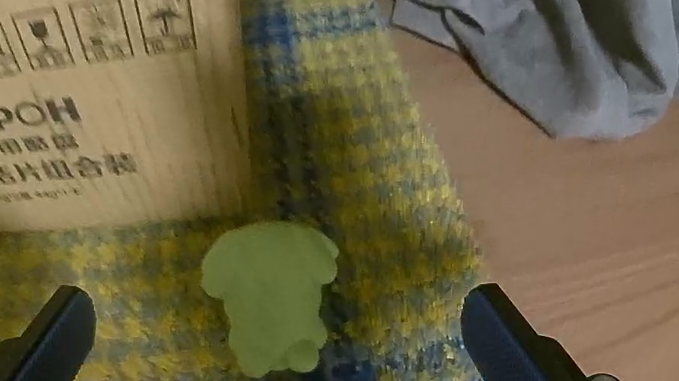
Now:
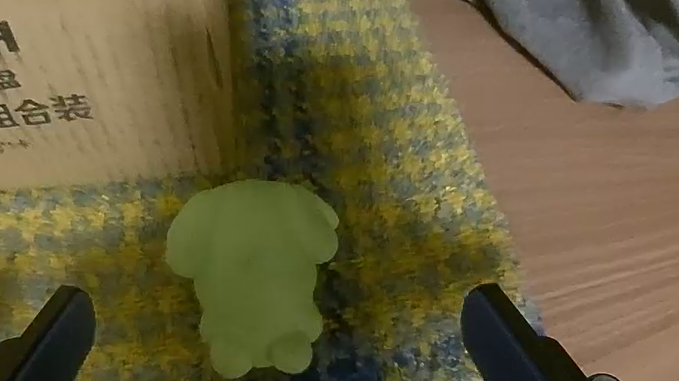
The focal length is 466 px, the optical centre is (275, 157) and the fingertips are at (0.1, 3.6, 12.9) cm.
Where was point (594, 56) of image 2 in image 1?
[566, 98]
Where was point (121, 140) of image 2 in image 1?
[160, 189]
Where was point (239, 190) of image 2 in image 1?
[260, 230]
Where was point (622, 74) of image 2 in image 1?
[592, 112]
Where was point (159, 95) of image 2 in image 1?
[193, 155]
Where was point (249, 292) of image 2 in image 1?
[269, 307]
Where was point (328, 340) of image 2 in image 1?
[333, 348]
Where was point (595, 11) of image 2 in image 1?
[567, 56]
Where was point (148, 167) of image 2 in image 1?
[181, 210]
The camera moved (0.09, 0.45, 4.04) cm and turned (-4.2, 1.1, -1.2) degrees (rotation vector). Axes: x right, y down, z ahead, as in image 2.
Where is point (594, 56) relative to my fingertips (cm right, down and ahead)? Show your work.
Match in image 1: (566, 98)
Lens distortion: too large to triangulate
Estimated depth ≈ 22.0 cm
Right of the camera ≈ 18.5 cm
Down from the camera ≈ -5.9 cm
From the fingertips = (right, down, depth) - fingertips = (18.5, -5.9, 22.0) - (0.1, 3.6, 12.9) = (18.4, -9.5, 9.1) cm
Between the fingers? no
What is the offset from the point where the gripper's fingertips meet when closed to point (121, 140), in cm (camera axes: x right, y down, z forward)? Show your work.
Match in image 1: (160, 189)
Lens distortion: too large to triangulate
Estimated depth ≈ 16.8 cm
Right of the camera ≈ -5.8 cm
Down from the camera ≈ -0.7 cm
From the fingertips = (right, down, depth) - fingertips = (-5.8, -0.7, 16.8) - (0.1, 3.6, 12.9) = (-5.9, -4.3, 3.9) cm
Between the fingers? no
